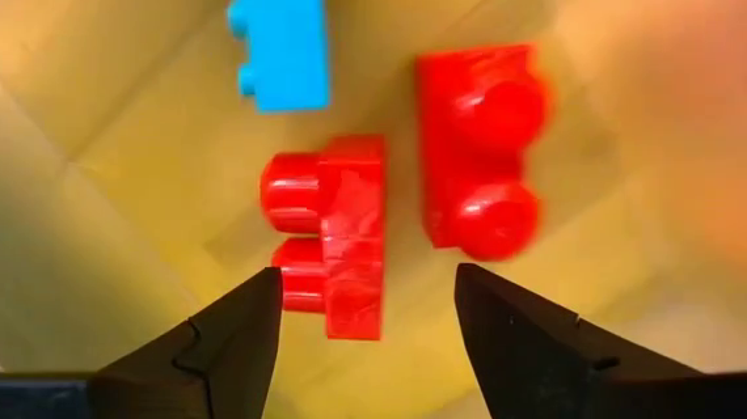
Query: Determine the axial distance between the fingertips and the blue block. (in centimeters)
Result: 1.9
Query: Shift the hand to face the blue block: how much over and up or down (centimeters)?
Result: 2.2 to the left, then 5.8 up
